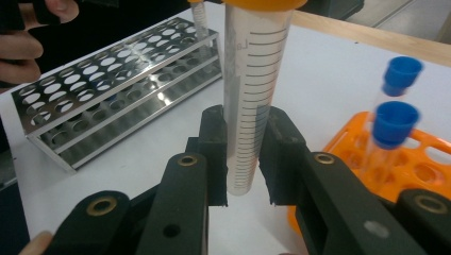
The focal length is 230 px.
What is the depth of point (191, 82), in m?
0.330
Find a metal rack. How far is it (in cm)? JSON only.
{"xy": [83, 107], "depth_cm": 23.9}
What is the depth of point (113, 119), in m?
0.269
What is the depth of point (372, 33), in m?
0.427
